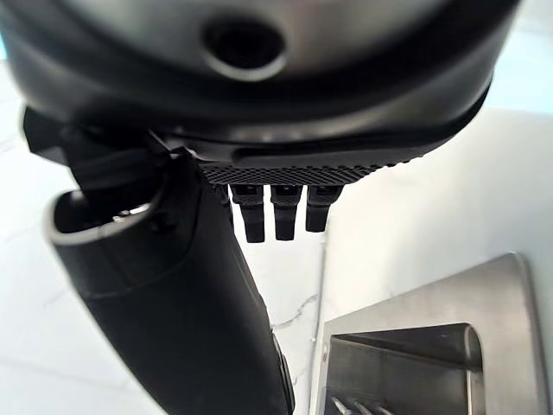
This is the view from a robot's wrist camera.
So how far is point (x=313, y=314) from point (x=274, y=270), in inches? 4.6 inches
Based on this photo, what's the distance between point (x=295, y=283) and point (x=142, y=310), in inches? 19.8 inches
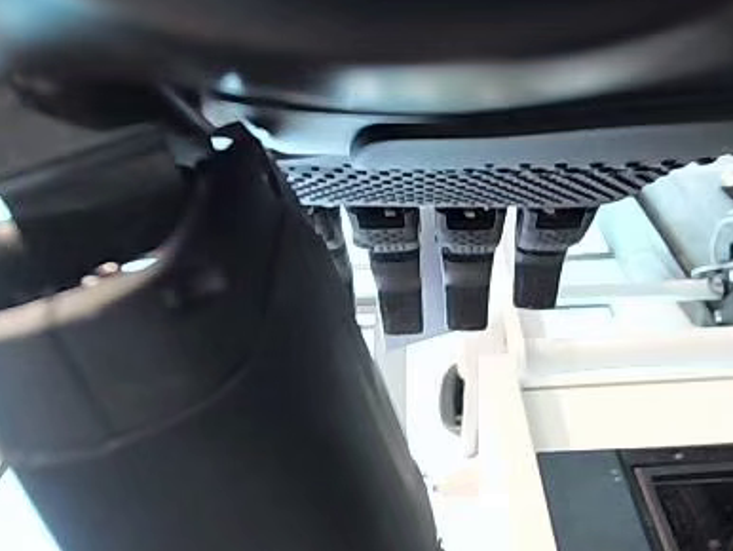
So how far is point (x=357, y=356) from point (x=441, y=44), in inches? 1.5 inches
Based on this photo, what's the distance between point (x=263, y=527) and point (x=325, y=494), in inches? 0.3 inches
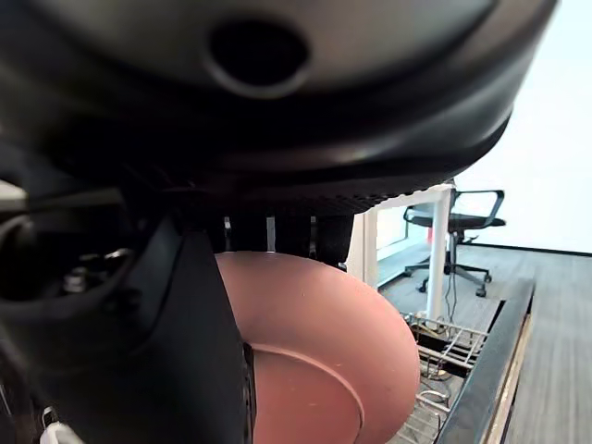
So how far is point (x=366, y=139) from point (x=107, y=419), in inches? 3.0 inches
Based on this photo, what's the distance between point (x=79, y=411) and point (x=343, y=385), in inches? 3.5 inches
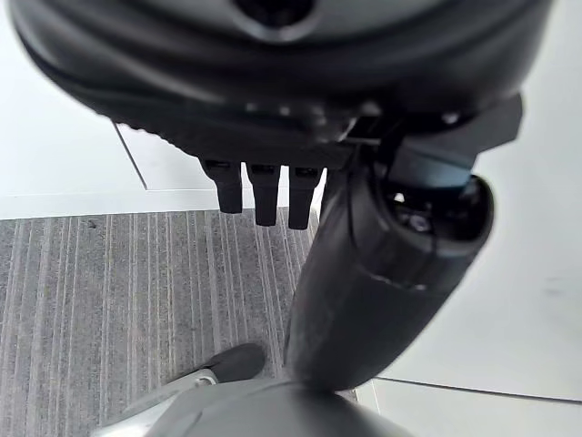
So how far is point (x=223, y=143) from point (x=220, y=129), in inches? 0.4 inches
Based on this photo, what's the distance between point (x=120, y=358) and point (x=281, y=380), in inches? 23.5 inches
